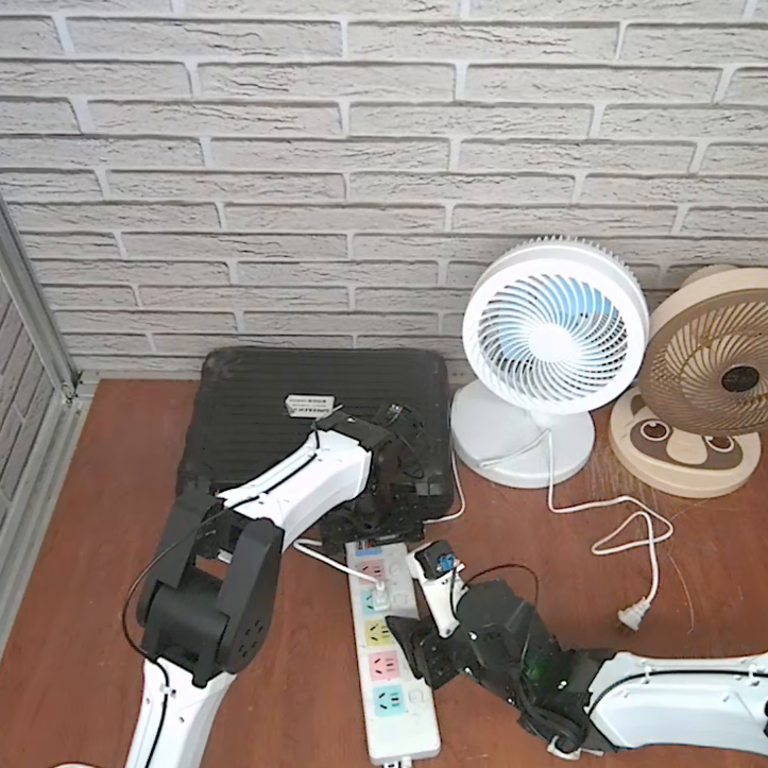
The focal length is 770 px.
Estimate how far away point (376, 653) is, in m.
0.909
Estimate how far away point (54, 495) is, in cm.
110.1
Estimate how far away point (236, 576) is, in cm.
58.8
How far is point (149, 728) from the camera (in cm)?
62.6
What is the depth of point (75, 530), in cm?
105.0
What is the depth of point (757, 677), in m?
0.523
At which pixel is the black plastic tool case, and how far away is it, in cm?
(250, 404), 108.8 cm
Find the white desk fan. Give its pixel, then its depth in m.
(551, 345), 0.937 m
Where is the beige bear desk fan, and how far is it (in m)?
(734, 356), 0.920 m
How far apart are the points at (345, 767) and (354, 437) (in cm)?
37.8
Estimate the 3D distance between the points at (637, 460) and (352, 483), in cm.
53.6
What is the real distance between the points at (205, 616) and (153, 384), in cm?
72.4
